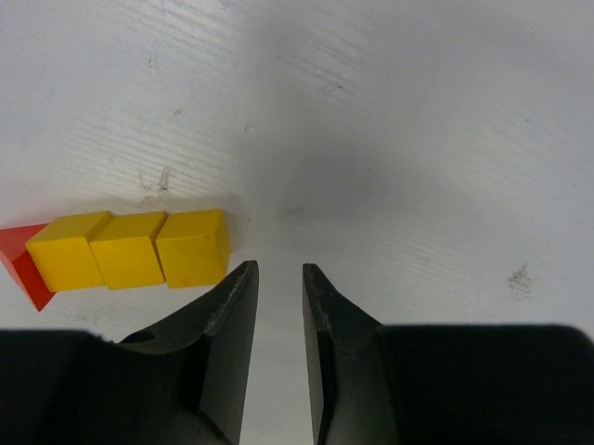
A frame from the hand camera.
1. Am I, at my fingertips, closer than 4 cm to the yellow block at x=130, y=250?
No.
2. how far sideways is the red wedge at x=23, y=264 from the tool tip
Left: 10.1 cm.
